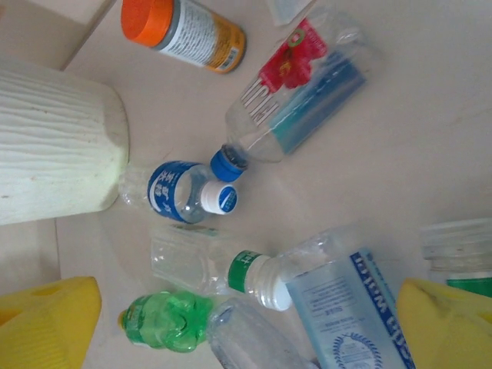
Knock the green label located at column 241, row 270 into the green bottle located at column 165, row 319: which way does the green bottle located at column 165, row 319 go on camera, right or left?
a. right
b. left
b
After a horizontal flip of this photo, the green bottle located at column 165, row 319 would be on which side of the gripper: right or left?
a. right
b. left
a
